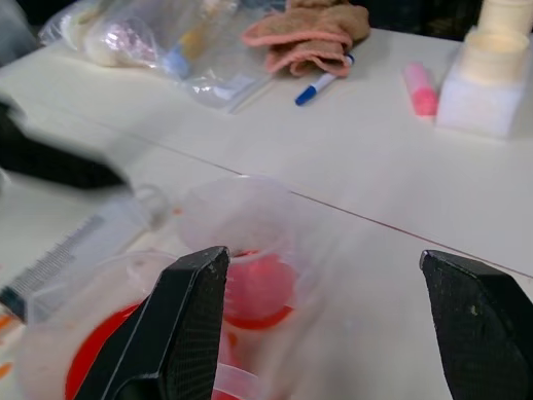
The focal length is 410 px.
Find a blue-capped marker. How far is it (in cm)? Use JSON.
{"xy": [315, 87], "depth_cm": 49.4}
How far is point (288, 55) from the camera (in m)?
0.518
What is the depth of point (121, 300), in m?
0.221
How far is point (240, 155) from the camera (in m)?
0.448
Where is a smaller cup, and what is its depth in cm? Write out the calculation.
Position in the image: (493, 59)
Endpoints: (463, 50), (524, 63)
Size in pixels = √((524 - 463)² + (63 - 50)²) = 62 px
Physical size ≈ 5.8 cm
Depth = focal length · physical size / size in pixels = 410 · 5.8 / 62 = 38.4 cm
